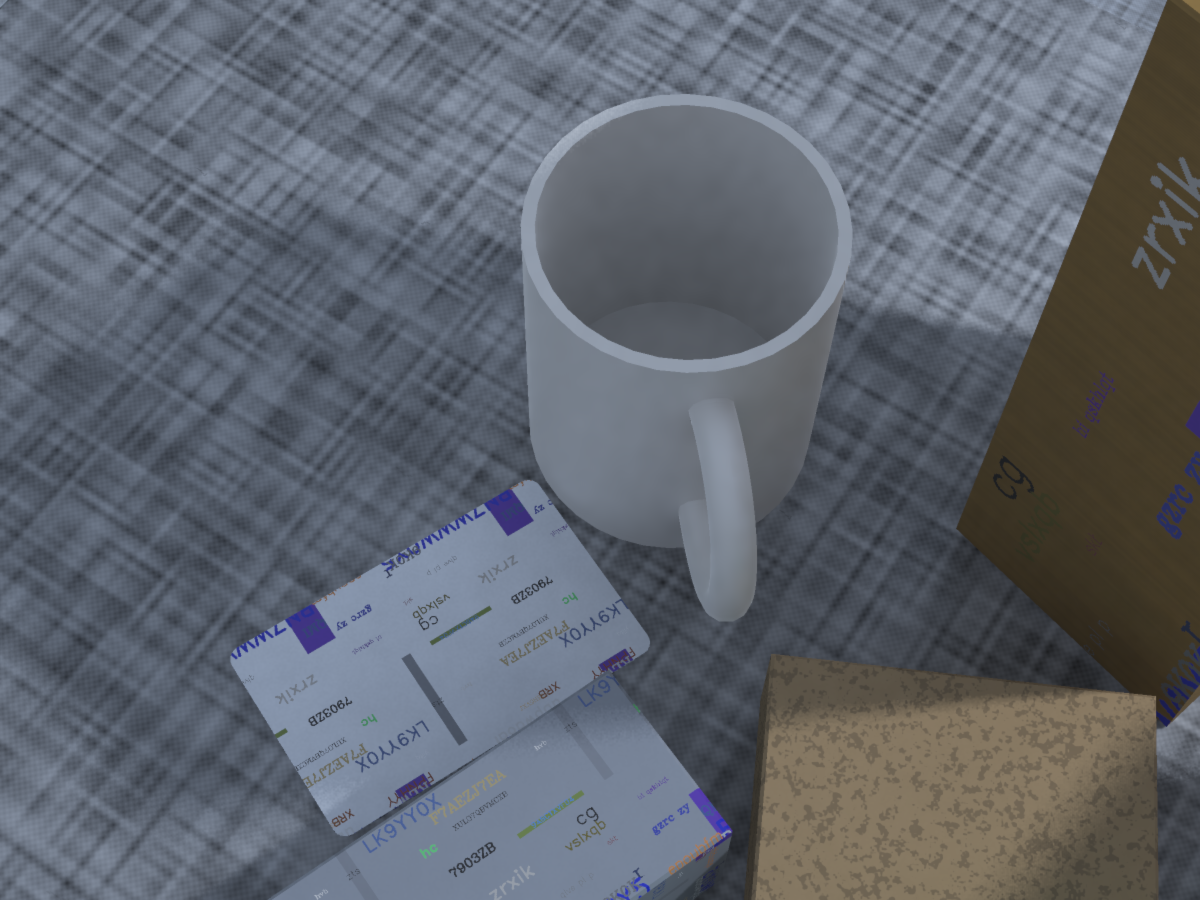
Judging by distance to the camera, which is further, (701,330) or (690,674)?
(701,330)

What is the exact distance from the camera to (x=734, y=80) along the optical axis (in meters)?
0.552

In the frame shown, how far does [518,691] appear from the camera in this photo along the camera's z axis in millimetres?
469

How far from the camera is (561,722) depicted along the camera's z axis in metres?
0.425

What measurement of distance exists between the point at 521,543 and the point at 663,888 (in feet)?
0.337

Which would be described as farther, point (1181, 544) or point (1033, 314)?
point (1033, 314)

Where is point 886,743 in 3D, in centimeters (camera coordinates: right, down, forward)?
(6.2, 6.3, 43.2)

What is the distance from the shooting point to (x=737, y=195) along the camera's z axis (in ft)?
1.529

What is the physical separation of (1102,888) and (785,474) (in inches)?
4.76

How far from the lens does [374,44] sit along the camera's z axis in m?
0.556

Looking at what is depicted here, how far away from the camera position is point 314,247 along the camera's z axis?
20.68 inches

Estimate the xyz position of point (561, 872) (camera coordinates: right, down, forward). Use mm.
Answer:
(-8, 87, 410)

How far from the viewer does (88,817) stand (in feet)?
1.491

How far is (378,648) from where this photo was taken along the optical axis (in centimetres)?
47.3

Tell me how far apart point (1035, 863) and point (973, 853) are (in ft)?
0.043

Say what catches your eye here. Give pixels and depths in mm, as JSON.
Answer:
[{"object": "mug", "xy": [681, 279], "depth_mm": 504}]

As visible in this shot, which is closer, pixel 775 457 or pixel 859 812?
pixel 859 812

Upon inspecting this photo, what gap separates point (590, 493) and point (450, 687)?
5.6cm
